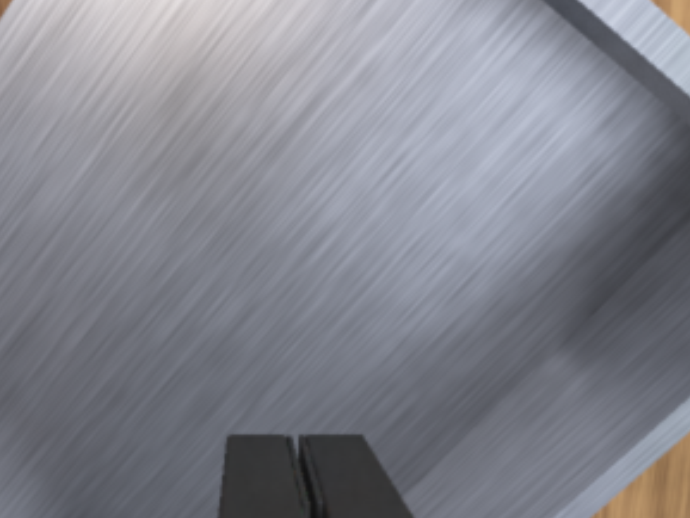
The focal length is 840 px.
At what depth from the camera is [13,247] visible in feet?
0.470

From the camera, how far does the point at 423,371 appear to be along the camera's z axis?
6.90 inches

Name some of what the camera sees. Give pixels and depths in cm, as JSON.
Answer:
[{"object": "tray", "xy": [266, 235], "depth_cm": 15.3}]

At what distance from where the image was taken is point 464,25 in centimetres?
14.1

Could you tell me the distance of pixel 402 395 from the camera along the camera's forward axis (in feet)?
0.581
